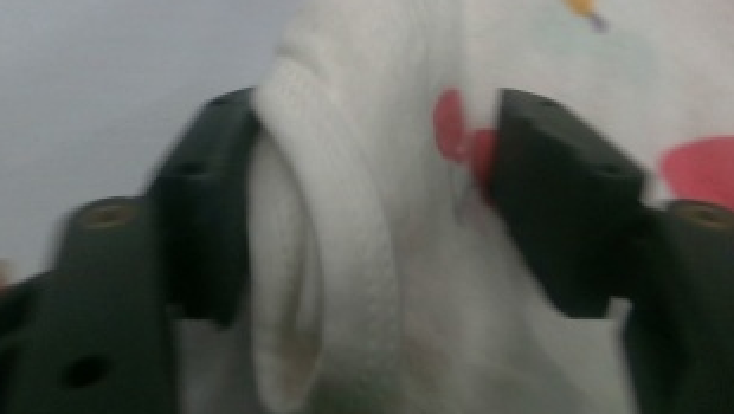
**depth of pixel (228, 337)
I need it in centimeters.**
9.4

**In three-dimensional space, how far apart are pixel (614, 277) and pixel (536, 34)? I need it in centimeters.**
5.1

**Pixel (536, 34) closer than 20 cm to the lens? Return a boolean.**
True

